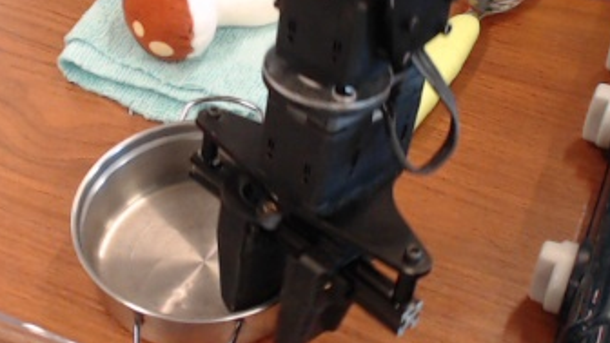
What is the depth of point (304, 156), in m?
0.340
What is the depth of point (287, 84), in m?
0.324
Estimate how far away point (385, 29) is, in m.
0.316
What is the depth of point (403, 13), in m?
0.306
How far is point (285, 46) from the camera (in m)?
0.327
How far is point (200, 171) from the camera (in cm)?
39.7
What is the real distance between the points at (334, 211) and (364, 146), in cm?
2.3
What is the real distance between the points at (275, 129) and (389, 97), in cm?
3.7
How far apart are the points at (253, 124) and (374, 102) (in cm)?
6.9
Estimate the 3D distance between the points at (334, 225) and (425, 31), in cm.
6.7
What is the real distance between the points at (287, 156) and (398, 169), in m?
0.045
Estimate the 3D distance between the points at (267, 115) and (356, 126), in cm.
2.9
